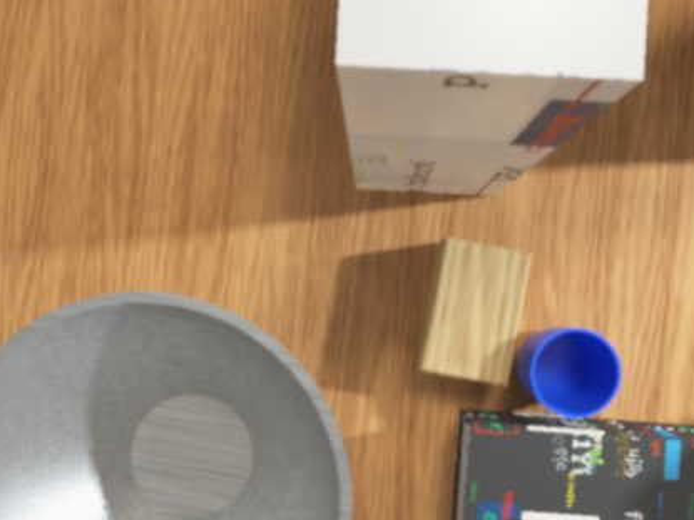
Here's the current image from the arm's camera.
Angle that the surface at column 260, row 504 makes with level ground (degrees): 48 deg
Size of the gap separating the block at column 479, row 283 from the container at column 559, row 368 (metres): 0.005 metres
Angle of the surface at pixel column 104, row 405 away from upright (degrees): 41 deg
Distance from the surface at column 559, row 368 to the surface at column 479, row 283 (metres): 0.053 metres
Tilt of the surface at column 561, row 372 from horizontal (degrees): 0 deg
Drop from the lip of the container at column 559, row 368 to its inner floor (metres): 0.029 metres
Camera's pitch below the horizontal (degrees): 86 deg
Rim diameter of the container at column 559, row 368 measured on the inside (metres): 0.030 metres
